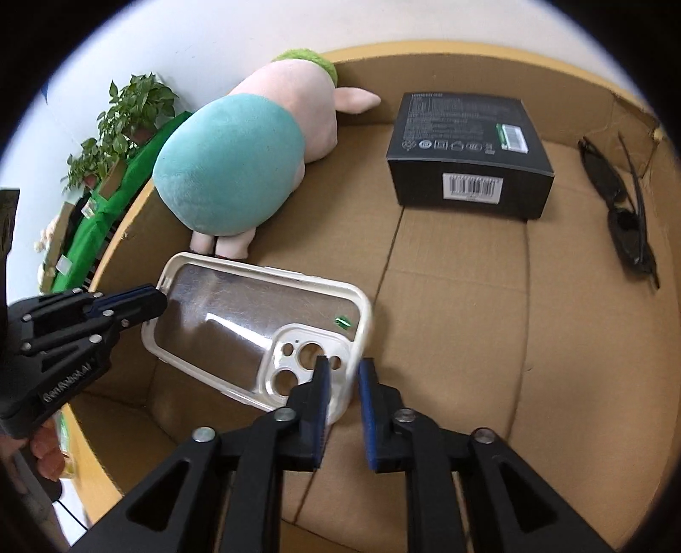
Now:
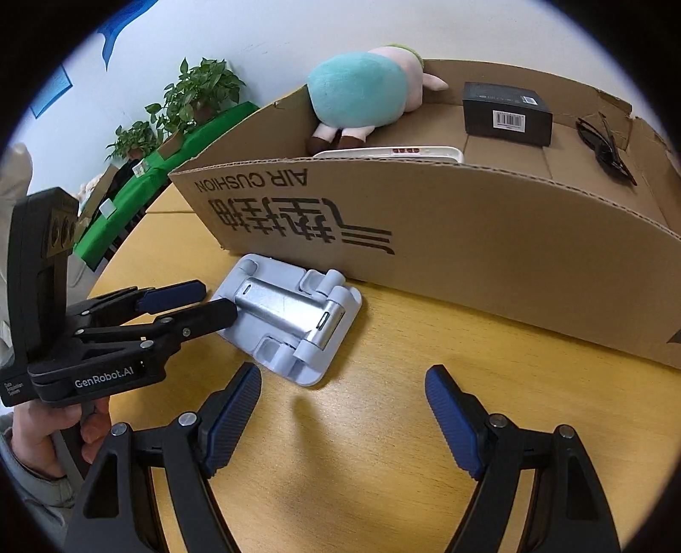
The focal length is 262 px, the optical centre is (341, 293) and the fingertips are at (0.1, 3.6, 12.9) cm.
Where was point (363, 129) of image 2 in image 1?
[240, 238]
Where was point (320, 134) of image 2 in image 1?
[195, 245]
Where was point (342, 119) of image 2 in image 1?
[210, 231]
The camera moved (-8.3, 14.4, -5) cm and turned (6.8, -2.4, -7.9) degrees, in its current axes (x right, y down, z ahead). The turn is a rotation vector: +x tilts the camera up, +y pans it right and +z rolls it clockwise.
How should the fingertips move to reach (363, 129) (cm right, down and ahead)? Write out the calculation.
Match in image 1: (240, 238)
Lens distortion: too large to triangulate
Depth by eye ≈ 23.2 cm
Right of the camera ≈ 2.2 cm
Down from the camera ≈ -17.0 cm
Offset = (right, down, depth) − fingertips = (2.2, -17.0, 23.2) − (0.1, 3.6, 12.9) = (2.1, -20.6, 10.3) cm
Is that point where the fingertips would close? no
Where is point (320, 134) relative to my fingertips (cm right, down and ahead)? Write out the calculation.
Match in image 1: (195, 245)
Lens distortion: too large to triangulate
Depth by eye ≈ 25.1 cm
Right of the camera ≈ -2.4 cm
Down from the camera ≈ -17.7 cm
Offset = (right, down, depth) − fingertips = (-2.4, -17.7, 25.1) − (0.1, 3.6, 12.9) = (-2.5, -21.3, 12.2) cm
Is that point where the fingertips would close? no
